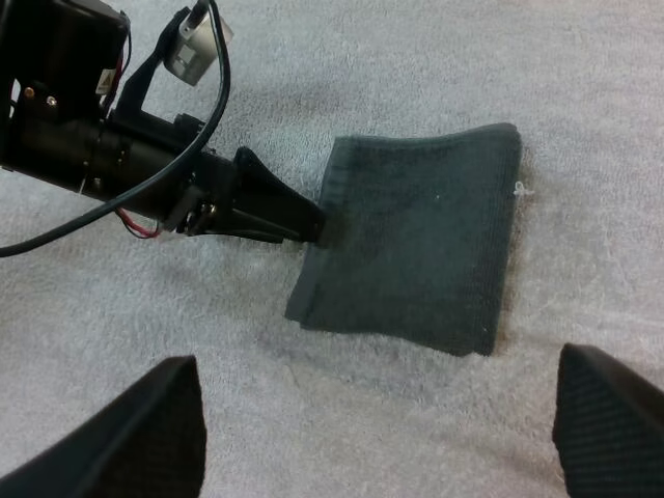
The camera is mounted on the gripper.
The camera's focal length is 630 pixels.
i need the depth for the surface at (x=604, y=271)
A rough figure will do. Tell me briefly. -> The surface at (x=604, y=271) appears at a camera distance of 0.39 m.
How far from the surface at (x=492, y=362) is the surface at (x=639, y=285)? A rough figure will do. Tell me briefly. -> Measured point to point, the surface at (x=639, y=285) and the surface at (x=492, y=362) are 0.10 m apart.
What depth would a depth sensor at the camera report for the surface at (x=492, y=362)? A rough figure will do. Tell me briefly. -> From where the picture was taken, the surface at (x=492, y=362) is about 0.40 m away.
